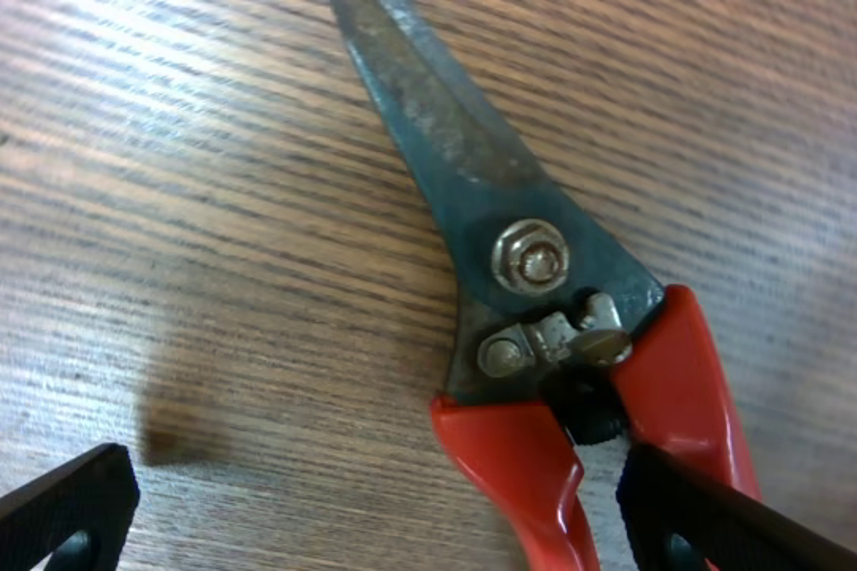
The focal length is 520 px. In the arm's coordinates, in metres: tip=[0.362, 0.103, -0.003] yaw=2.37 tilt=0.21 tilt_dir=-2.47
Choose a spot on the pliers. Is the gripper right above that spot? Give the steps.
Pliers: at (587, 362)
Going straight down, the gripper lands at: (376, 439)
Offset right in the picture ≈ 0.038 m
Offset up in the picture ≈ 0.020 m
Picture right, in the arm's axes = (cos(yaw), sin(yaw)) = (cos(2.37), sin(2.37)) = (-0.717, 0.697)
Picture up, in the arm's axes = (-sin(yaw), cos(yaw)) = (-0.697, -0.717)
Move = offset right × picture right + offset up × picture up = 0.038 × (-0.717, 0.697) + 0.020 × (-0.697, -0.717) = (-0.041, 0.012) m
New position = tip + move = (0.362, 0.103) + (-0.041, 0.012) = (0.321, 0.115) m
Length of the move = √((-0.041)² + 0.012²) = 0.043 m
Lined up (within 0.02 m)? 0.043 ≥ 0.02, so no
